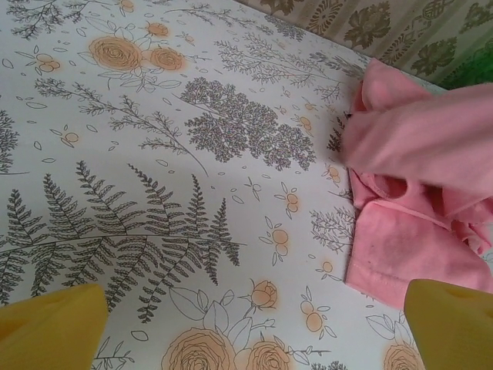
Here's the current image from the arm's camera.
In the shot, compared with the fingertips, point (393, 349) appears lower.
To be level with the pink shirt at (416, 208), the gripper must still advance 0.163 m.
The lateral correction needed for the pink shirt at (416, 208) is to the right.
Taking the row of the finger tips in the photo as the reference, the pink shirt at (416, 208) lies above it.
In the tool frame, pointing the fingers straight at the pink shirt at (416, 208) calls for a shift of 0.148 m right and 0.064 m down.
